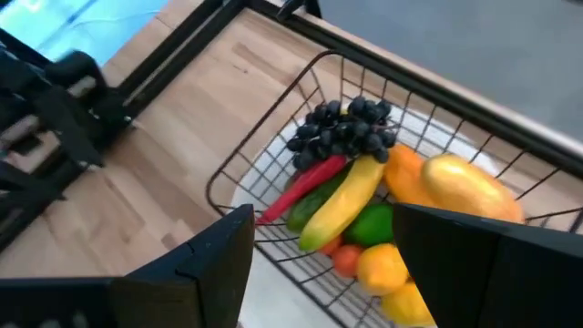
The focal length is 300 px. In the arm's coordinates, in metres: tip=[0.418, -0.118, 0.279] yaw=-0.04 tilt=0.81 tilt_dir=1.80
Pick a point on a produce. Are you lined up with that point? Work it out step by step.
Produce: at (348, 261)
Going straight down, the gripper lands at: (364, 265)
Error right in the image ≈ -0.019 m
Error up in the image ≈ 0.009 m
Image right, in the arm's axes = (cos(yaw), sin(yaw)) = (cos(-0.04), sin(-0.04)) = (0.999, -0.040)
Image up, in the arm's axes = (-sin(yaw), cos(yaw)) = (0.040, 0.999)
Move = error right × image right + error up × image up = -0.019 × (0.999, -0.040) + 0.009 × (0.040, 0.999) = (-0.019, 0.010) m
Target = tip + move = (0.418, -0.118) + (-0.019, 0.010) = (0.399, -0.108) m
Distance to move = √((-0.019)² + 0.010²) = 0.021 m
Lined up (within 0.02 m)? 0.021 ≥ 0.02, so no
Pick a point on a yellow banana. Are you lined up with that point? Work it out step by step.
Yellow banana: at (344, 198)
Going straight down, the gripper lands at: (364, 265)
Error right in the image ≈ -0.016 m
Error up in the image ≈ 0.072 m
Image right, in the arm's axes = (cos(yaw), sin(yaw)) = (cos(-0.04), sin(-0.04)) = (0.999, -0.040)
Image up, in the arm's axes = (-sin(yaw), cos(yaw)) = (0.040, 0.999)
Move = error right × image right + error up × image up = -0.016 × (0.999, -0.040) + 0.072 × (0.040, 0.999) = (-0.013, 0.073) m
Target = tip + move = (0.418, -0.118) + (-0.013, 0.073) = (0.405, -0.045) m
Distance to move = √((-0.013)² + 0.073²) = 0.074 m
Lined up (within 0.02 m)? 0.074 ≥ 0.02, so no
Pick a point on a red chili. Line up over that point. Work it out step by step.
Red chili: at (308, 180)
Going straight down, the gripper lands at: (364, 265)
Error right in the image ≈ -0.060 m
Error up in the image ≈ 0.102 m
Image right, in the arm's axes = (cos(yaw), sin(yaw)) = (cos(-0.04), sin(-0.04)) = (0.999, -0.040)
Image up, in the arm's axes = (-sin(yaw), cos(yaw)) = (0.040, 0.999)
Move = error right × image right + error up × image up = -0.060 × (0.999, -0.040) + 0.102 × (0.040, 0.999) = (-0.056, 0.104) m
Target = tip + move = (0.418, -0.118) + (-0.056, 0.104) = (0.362, -0.014) m
Distance to move = √((-0.056)² + 0.104²) = 0.118 m
Lined up to begin with (within 0.02 m)? 0.118 ≥ 0.02, so no
